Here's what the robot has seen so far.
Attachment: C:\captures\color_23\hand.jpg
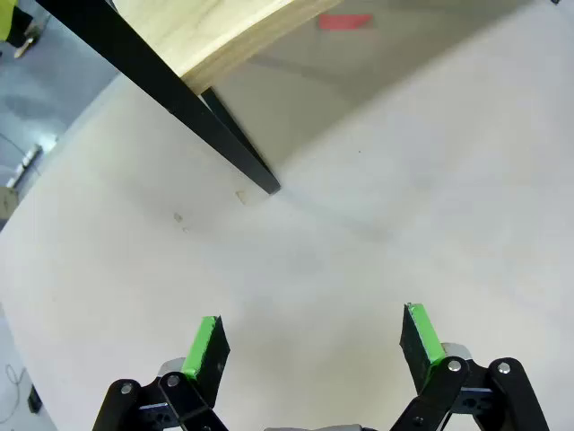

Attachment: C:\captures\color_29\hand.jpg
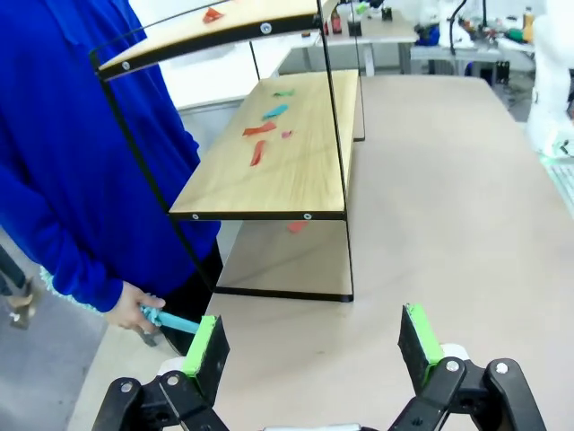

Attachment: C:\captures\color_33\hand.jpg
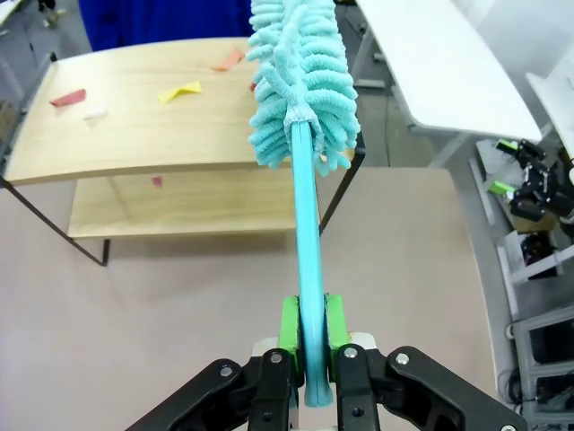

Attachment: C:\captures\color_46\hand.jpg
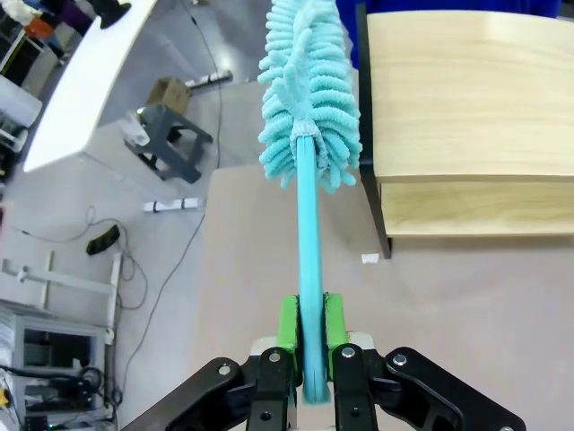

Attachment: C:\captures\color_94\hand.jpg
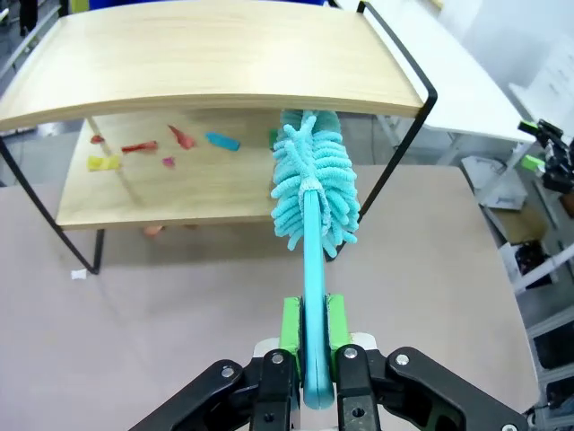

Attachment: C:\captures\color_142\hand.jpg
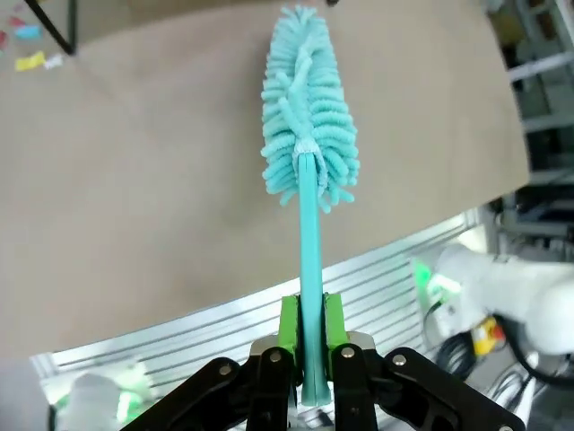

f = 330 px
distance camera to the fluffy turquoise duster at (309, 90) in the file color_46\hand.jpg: 178mm
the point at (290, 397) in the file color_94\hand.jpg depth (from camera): 93mm
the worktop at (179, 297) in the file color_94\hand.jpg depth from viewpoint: 479mm
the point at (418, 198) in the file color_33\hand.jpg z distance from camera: 724mm
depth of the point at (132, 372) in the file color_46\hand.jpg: 1659mm
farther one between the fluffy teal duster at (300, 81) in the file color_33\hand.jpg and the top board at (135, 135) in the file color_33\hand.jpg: the top board
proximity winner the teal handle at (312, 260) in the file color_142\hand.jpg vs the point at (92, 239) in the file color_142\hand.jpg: the teal handle at (312, 260) in the file color_142\hand.jpg
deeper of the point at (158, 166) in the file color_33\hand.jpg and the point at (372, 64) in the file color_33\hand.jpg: the point at (372, 64) in the file color_33\hand.jpg
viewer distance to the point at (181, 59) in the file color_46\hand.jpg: 2038mm
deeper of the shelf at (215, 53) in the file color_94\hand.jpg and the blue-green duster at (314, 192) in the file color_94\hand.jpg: the shelf
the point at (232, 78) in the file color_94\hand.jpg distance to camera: 243mm
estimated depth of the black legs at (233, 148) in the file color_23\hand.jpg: 156mm
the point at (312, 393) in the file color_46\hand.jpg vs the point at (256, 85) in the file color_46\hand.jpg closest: the point at (312, 393) in the file color_46\hand.jpg
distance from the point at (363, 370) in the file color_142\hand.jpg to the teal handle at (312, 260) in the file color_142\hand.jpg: 67mm
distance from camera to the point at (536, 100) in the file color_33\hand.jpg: 1697mm
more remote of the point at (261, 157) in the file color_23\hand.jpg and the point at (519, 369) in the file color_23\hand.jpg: the point at (261, 157) in the file color_23\hand.jpg
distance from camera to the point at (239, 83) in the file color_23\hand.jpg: 273mm
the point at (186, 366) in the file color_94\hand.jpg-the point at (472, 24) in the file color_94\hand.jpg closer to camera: the point at (186, 366) in the file color_94\hand.jpg
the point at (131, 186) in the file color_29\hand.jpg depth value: 517mm
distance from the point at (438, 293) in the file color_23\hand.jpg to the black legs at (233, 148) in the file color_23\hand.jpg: 177mm
